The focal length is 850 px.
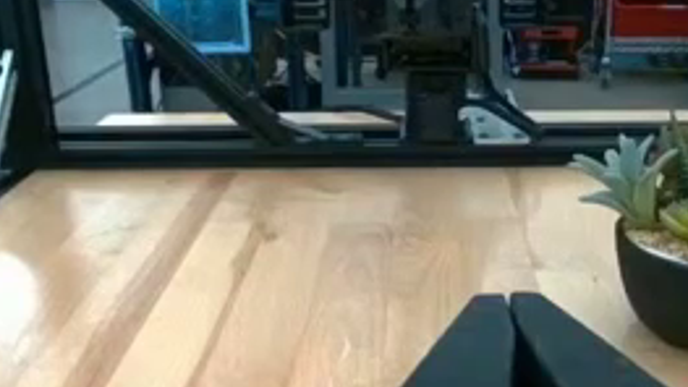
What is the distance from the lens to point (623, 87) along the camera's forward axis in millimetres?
3680

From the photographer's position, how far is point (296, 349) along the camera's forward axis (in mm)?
466

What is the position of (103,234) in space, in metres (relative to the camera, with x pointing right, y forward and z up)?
(-0.170, 0.625, -0.029)

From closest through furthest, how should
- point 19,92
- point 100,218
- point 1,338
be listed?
point 1,338 < point 100,218 < point 19,92

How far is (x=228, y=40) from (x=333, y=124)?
1833mm

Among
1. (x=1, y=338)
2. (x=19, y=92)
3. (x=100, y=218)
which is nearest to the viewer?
(x=1, y=338)

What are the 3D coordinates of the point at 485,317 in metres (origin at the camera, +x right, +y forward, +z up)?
(0.016, 0.095, -0.014)

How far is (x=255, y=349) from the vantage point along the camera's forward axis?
0.468m

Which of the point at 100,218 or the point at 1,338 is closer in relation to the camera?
the point at 1,338

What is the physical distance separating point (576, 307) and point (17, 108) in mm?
513

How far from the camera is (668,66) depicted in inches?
154.17

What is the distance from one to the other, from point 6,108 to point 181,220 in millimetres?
206

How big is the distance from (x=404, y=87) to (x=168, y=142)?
22.4 cm

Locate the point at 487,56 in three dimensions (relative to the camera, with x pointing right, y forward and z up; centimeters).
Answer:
(12.7, 73.3, 12.0)

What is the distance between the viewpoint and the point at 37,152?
77.2 centimetres

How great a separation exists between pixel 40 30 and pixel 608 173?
0.515m

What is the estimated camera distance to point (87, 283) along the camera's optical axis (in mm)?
552

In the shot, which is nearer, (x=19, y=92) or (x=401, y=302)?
(x=401, y=302)

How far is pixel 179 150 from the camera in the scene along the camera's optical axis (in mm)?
761

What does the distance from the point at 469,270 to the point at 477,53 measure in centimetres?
23.8

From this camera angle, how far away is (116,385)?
0.442m

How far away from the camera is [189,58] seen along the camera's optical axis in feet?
2.458

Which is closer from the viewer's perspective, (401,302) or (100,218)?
(401,302)
